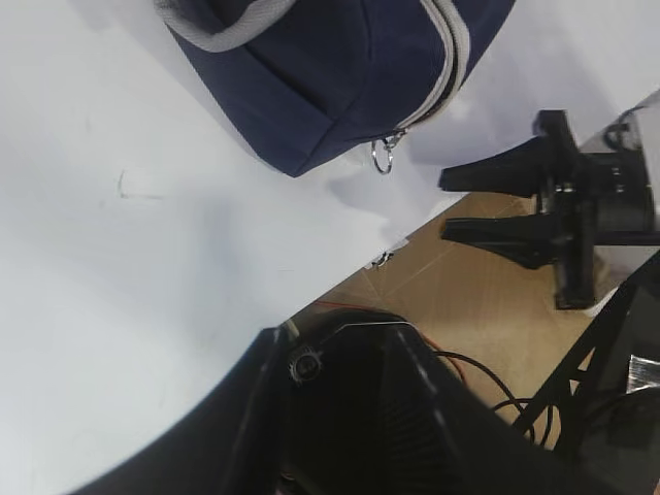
Query: For this image, is the camera closer to point [479, 266] or not, when compared with point [80, 256]? Return JSON.
Result: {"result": false}
Query: is point [426, 175] more distant from the lens than point [263, 357]
Return JSON.
Result: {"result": true}
Query: Point [570, 339] — depth (millimeters)? Return JSON.
Result: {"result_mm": 1388}
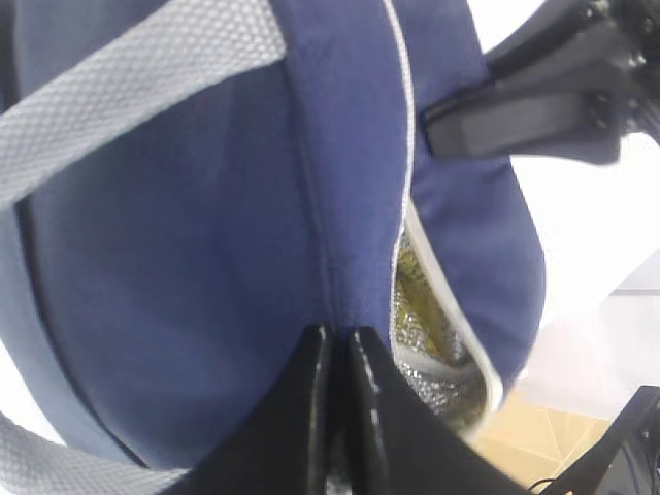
Query: For this image, is the camera closer to point [342, 364] or not, when compared with point [295, 397]? Return JSON.
Result: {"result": false}
Query: is point [303, 338] more distant from the lens than point [382, 437]
Return JSON.
Result: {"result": true}
Query: Point [373, 467] — depth (millimeters)? Return JSON.
Result: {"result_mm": 68}
